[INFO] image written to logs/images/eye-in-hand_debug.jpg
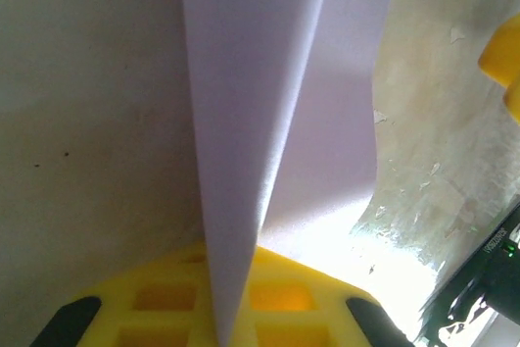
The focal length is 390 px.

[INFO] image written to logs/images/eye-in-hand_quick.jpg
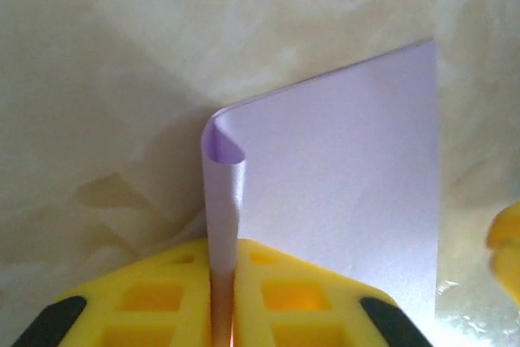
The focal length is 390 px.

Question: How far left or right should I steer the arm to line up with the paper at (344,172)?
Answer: 3.4cm right.

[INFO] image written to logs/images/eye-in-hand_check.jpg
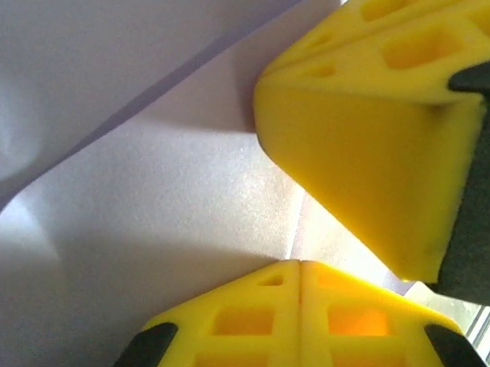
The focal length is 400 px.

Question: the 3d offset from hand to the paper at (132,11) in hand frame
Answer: Roughly 2.5cm left, 6.3cm up and 0.8cm back.

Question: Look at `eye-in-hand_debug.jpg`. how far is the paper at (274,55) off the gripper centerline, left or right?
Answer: Looks like 0.9cm right.

